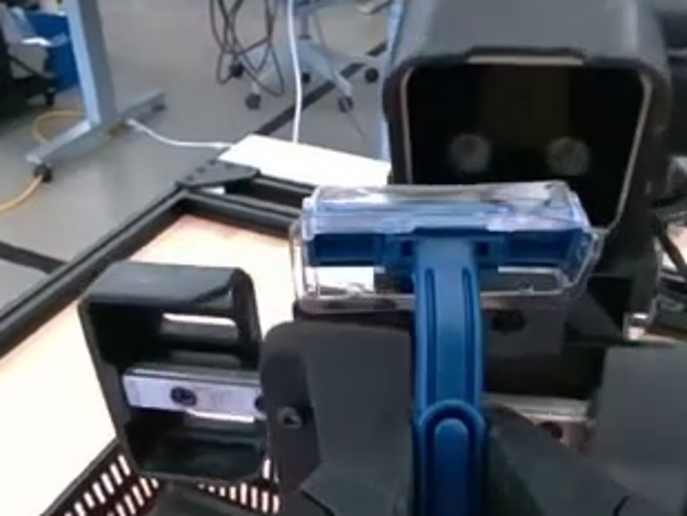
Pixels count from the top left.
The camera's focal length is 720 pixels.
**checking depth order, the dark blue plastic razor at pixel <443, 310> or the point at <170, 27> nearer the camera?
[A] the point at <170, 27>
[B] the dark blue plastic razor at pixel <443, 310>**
[B]

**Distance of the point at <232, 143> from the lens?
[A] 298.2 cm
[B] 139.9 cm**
[A]

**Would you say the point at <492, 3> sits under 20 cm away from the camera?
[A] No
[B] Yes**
[B]

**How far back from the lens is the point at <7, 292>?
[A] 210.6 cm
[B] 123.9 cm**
[A]

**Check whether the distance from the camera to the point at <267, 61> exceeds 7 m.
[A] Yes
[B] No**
[B]

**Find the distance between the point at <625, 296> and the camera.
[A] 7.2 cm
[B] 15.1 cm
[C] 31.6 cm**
[B]

